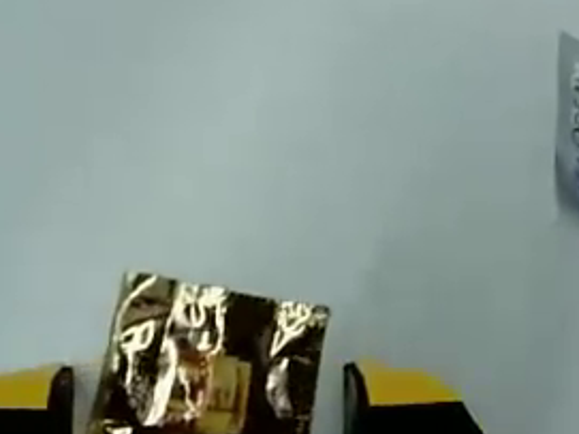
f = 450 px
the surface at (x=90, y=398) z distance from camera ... 11.5cm.
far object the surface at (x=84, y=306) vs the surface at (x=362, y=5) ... The surface at (x=362, y=5).
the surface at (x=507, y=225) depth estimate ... 16.3cm.
